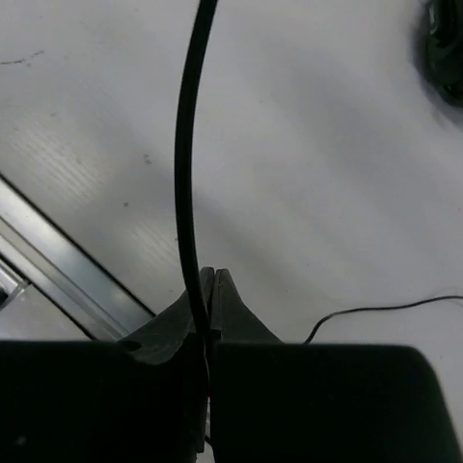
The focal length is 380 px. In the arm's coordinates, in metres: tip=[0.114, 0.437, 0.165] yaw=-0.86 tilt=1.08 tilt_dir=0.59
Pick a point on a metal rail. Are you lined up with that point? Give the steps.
Metal rail: at (28, 261)
Going straight down, the gripper lands at: (182, 290)
Offset right in the image ≈ -0.111 m
Offset up in the image ≈ 0.018 m
Image right, in the arm's axes = (cos(yaw), sin(yaw)) = (cos(-0.86), sin(-0.86)) = (0.652, -0.758)
Image up, in the arm's axes = (-sin(yaw), cos(yaw)) = (0.758, 0.652)
Move = offset right × image right + offset up × image up = -0.111 × (0.652, -0.758) + 0.018 × (0.758, 0.652) = (-0.059, 0.096) m
Target = tip + move = (0.114, 0.437) + (-0.059, 0.096) = (0.055, 0.533) m
Length of the move = √((-0.059)² + 0.096²) = 0.113 m
Lined up (within 0.02 m)? 0.113 ≥ 0.02, so no
